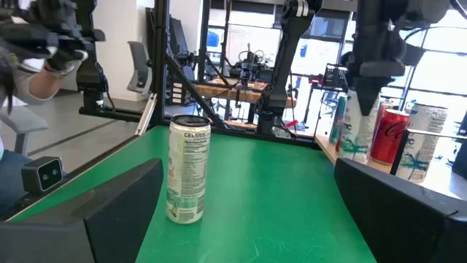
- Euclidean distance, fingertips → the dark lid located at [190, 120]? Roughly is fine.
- Around 0.24m to the dark lid located at [190, 120].
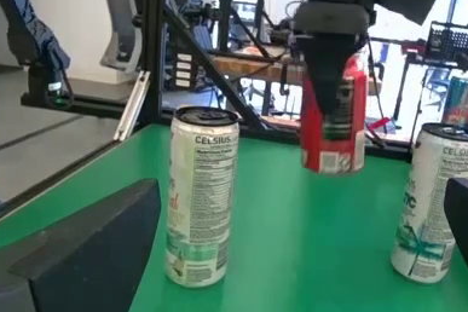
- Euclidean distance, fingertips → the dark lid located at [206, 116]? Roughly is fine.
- Around 0.24m to the dark lid located at [206, 116].
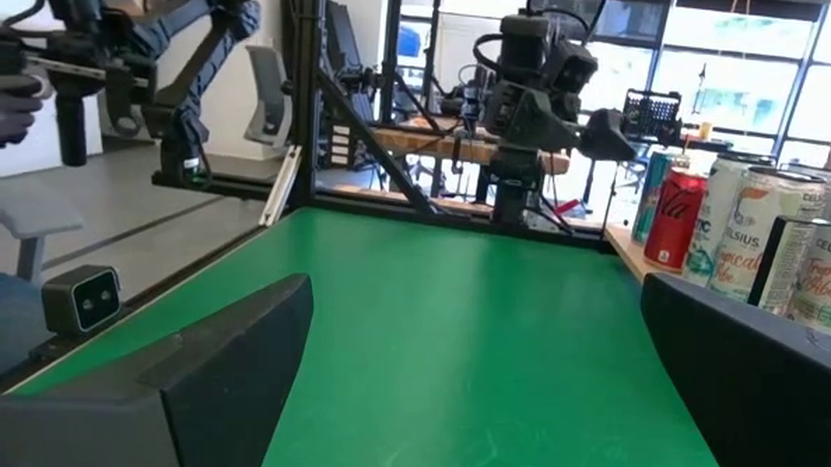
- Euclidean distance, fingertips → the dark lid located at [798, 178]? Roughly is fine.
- Around 0.45m to the dark lid located at [798, 178].
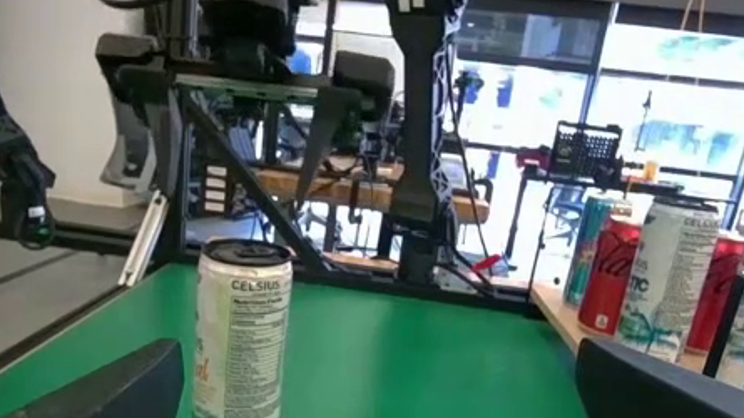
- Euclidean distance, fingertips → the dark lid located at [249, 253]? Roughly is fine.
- Around 0.24m to the dark lid located at [249, 253].
